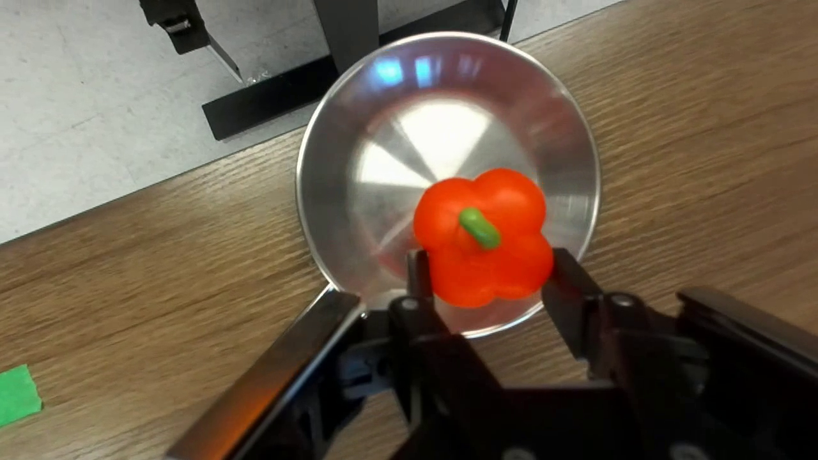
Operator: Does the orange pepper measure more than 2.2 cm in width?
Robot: Yes
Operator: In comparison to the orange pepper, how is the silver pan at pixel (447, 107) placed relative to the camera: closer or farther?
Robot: Farther
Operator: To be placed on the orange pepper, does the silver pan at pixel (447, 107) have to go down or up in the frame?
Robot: Down
